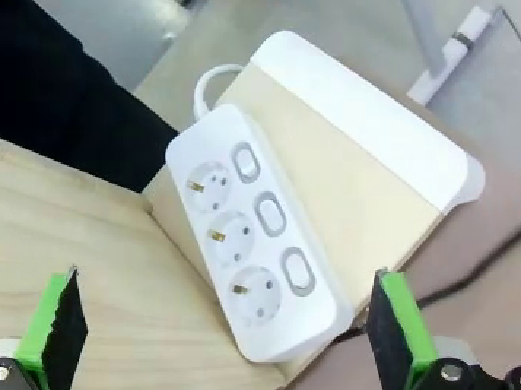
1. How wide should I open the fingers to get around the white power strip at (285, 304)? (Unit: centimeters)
7.5
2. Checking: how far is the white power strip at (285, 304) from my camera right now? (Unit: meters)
0.306
